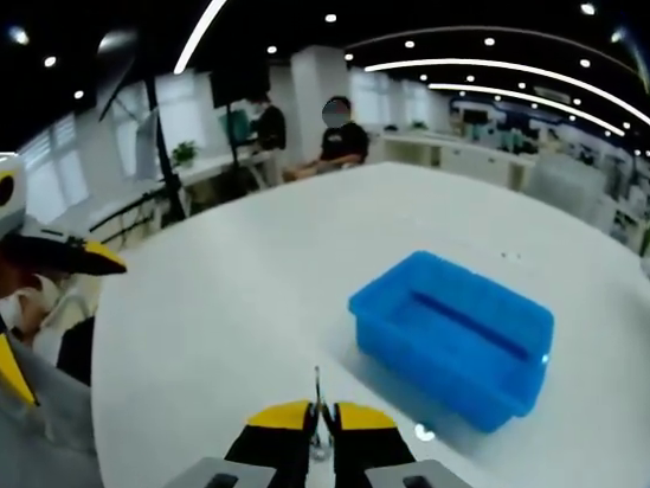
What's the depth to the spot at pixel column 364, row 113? 476.2 centimetres
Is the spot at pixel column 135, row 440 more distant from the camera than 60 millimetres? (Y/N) Y
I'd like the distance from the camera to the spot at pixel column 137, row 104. 275.3 centimetres
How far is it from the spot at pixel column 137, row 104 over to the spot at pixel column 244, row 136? 304.9 centimetres
